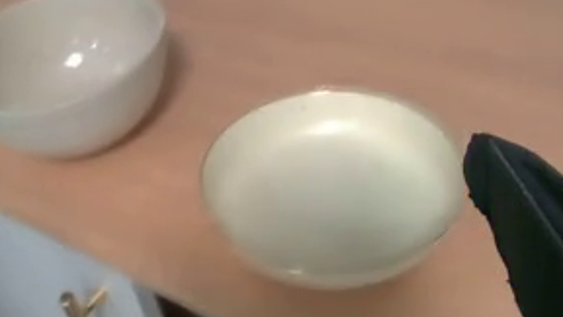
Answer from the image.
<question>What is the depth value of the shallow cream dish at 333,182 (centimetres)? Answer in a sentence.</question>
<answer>The photo places the shallow cream dish at 333,182 at a depth of 38.0 cm.</answer>
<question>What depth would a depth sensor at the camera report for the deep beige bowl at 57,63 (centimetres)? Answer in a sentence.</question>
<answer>The deep beige bowl at 57,63 is at a depth of 46.8 cm.</answer>
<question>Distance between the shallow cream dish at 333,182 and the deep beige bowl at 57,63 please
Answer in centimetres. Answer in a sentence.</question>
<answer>The straight-line distance between the shallow cream dish at 333,182 and the deep beige bowl at 57,63 is 23.3 cm.</answer>
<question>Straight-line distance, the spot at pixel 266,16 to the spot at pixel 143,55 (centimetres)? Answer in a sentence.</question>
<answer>The segment joining the spot at pixel 266,16 and the spot at pixel 143,55 has a length of 17.7 cm.</answer>
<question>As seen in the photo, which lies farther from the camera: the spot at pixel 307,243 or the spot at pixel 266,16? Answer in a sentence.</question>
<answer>Comparing how far the spot at pixel 307,243 and the spot at pixel 266,16 are from the camera, the farther is the spot at pixel 266,16.</answer>
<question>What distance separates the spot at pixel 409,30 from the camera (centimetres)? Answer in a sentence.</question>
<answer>The range from the camera to the spot at pixel 409,30 is 50.3 cm.</answer>
